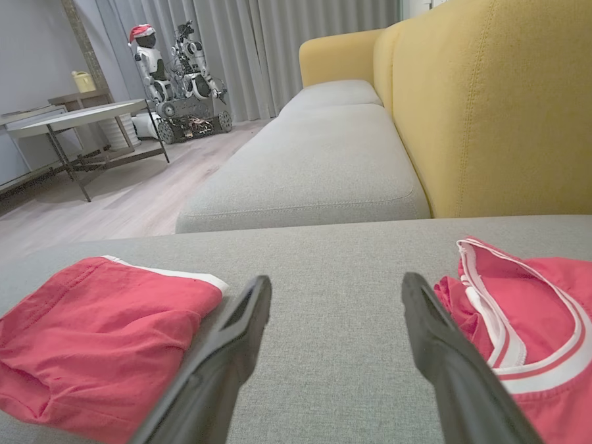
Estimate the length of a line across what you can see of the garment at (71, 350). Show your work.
Real span ≈ 15.9 cm
Edge pixels: (26, 421), (128, 264)
Span in the image = sqrt((128 - 26)^2 + (421 - 264)^2) = 187 px
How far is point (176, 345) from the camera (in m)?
0.264
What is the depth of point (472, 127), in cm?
51.8
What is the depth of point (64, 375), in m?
0.217
